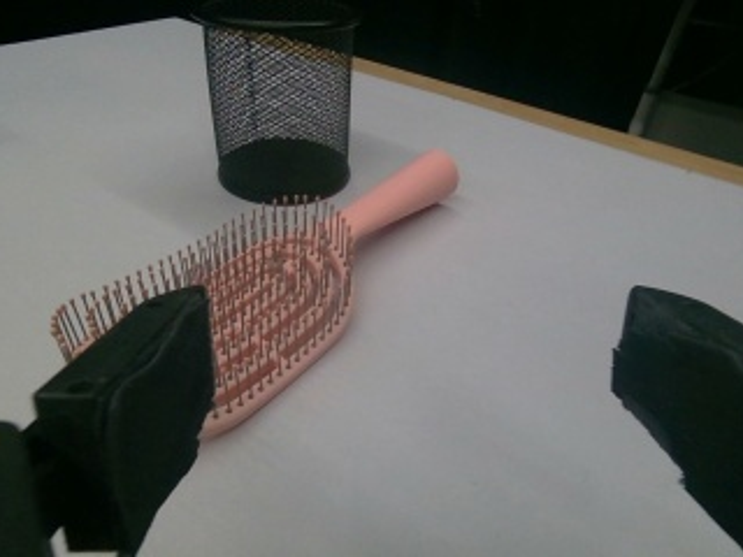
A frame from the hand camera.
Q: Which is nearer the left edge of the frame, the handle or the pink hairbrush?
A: The pink hairbrush
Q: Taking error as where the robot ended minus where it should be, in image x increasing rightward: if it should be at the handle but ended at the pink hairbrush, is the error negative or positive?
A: Negative
